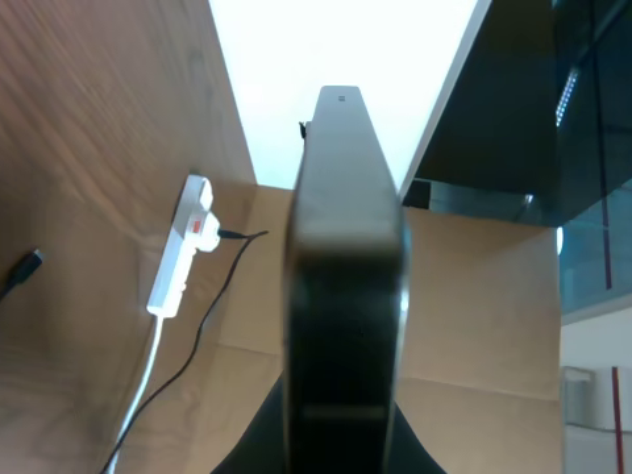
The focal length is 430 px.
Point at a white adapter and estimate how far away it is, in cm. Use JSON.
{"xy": [195, 228], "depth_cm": 58.7}
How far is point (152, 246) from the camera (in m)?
0.55
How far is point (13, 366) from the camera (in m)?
0.34
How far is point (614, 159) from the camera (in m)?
1.09
